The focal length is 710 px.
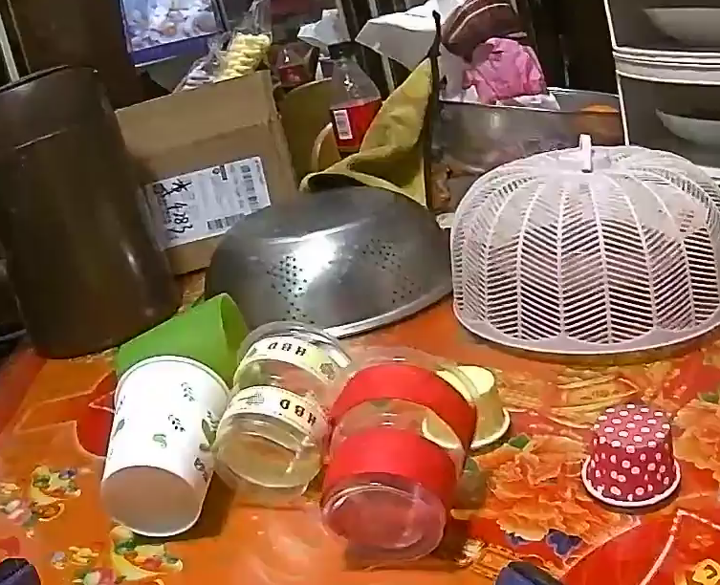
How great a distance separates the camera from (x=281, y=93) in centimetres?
79.0

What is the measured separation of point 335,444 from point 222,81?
51.8 centimetres

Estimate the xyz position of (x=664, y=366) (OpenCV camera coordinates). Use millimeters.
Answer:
(193, 41, 420)

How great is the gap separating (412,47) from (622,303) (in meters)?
0.46

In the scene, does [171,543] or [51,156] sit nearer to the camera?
[171,543]

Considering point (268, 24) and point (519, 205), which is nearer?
point (519, 205)

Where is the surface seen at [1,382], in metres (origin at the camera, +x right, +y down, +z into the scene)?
(-0.335, 0.078, 0.606)

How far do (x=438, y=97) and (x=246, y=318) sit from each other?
0.34 metres

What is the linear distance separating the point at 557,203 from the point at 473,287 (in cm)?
8.6

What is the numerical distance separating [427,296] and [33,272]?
35.5cm

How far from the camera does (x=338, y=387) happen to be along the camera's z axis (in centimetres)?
36.9

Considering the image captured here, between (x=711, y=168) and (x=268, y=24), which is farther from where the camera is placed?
(x=268, y=24)

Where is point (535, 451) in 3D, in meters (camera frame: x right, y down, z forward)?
(0.096, 0.082, 0.368)

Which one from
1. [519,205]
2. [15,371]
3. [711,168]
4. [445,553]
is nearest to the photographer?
[445,553]

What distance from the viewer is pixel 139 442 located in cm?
33.7

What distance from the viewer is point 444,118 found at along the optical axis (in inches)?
29.76

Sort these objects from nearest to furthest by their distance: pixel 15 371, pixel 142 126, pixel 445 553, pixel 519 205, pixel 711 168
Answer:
pixel 445 553 → pixel 519 205 → pixel 711 168 → pixel 15 371 → pixel 142 126

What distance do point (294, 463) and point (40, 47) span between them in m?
1.05

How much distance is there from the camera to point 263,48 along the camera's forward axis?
2.494ft

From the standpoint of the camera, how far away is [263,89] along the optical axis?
2.397 feet

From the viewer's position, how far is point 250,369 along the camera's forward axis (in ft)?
1.22

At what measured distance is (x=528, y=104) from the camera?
0.72m

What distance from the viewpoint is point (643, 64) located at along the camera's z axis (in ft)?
1.85
